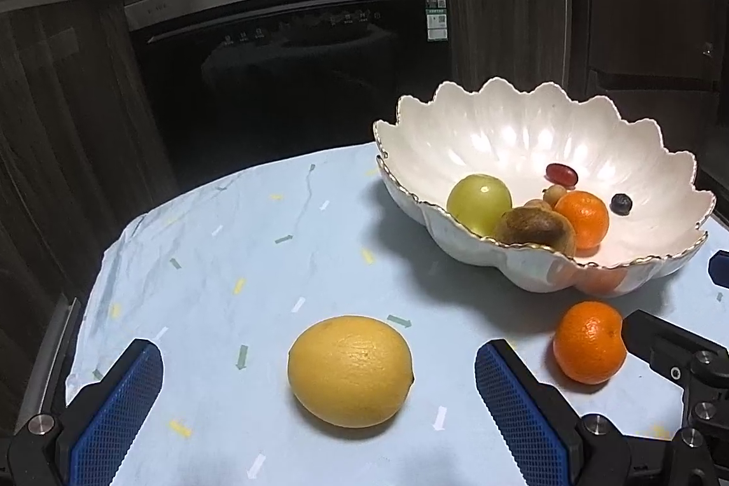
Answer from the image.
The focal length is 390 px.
<question>Which way does the big yellow lemon at pixel (349, 367) need to move relative to the camera to reach the bowl at pixel (501, 131), farther or closer?</question>
<answer>farther</answer>
<question>Which direction must the bowl at pixel (501, 131) be moved, horizontally, to be centred in the photograph?</question>
<answer>left</answer>
<question>Horizontally in the image, is the big yellow lemon at pixel (349, 367) on the left or the right of the bowl at pixel (501, 131)?</question>
<answer>left</answer>
